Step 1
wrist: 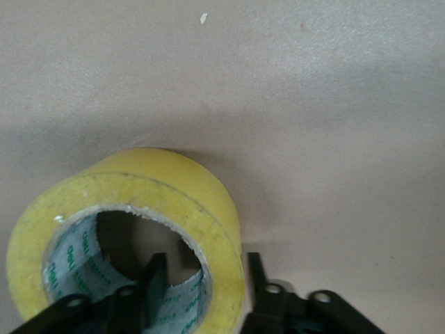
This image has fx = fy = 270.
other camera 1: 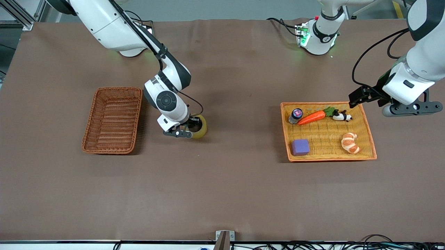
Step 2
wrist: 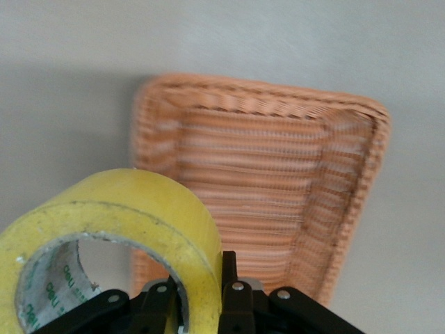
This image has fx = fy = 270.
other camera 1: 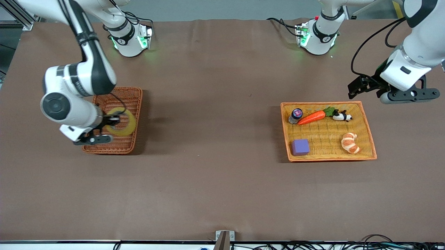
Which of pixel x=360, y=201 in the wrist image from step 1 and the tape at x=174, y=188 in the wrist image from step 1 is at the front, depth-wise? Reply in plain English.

The tape at x=174, y=188 in the wrist image from step 1, by the look of it.

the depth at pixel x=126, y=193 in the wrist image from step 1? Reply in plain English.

Somewhere near 0.110 m.

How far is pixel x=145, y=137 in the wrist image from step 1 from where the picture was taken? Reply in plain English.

Its depth is about 0.144 m.

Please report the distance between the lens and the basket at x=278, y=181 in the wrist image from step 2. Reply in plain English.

0.330 m from the camera.

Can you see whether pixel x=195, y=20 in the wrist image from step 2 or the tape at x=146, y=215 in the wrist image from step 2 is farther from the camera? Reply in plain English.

My answer is pixel x=195, y=20 in the wrist image from step 2.

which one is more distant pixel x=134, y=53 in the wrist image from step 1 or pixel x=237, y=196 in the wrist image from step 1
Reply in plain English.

Pixel x=237, y=196 in the wrist image from step 1 is deeper.

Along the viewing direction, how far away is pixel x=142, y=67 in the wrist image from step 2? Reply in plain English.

The depth is 0.270 m.

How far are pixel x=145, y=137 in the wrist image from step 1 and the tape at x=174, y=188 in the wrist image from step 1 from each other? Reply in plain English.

Best guess: 0.047 m.

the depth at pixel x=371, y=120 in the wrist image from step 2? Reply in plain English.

Approximately 0.259 m.

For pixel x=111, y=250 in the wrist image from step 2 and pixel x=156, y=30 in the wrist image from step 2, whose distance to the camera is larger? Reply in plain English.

Pixel x=111, y=250 in the wrist image from step 2 is more distant.

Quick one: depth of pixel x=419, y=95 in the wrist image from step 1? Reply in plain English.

It's about 0.135 m away.

